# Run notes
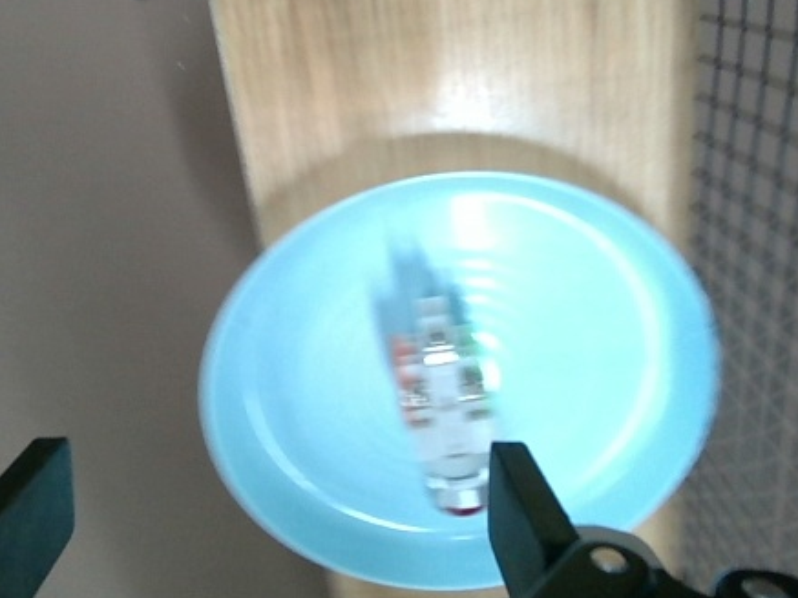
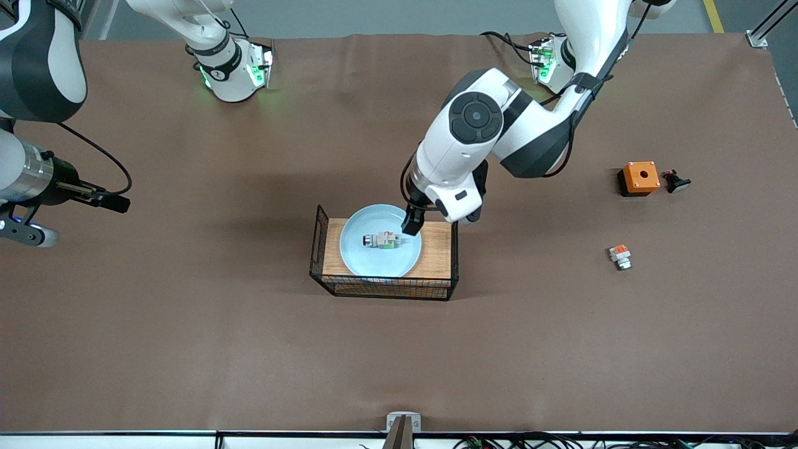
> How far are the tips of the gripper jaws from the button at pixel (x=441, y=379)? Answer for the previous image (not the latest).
8.8 centimeters
